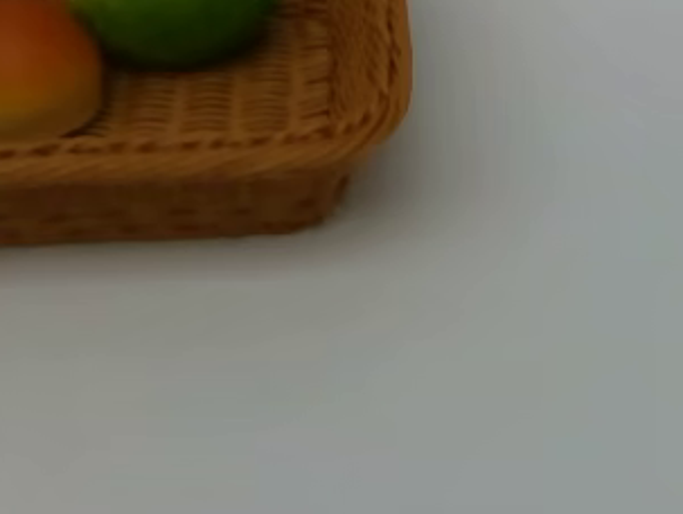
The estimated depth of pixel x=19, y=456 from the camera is 47.8 centimetres.
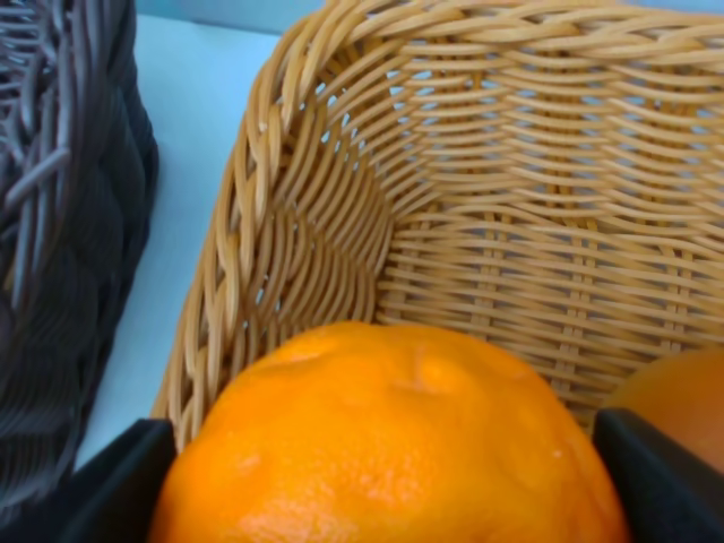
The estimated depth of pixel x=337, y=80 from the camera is 17.8 centimetres.
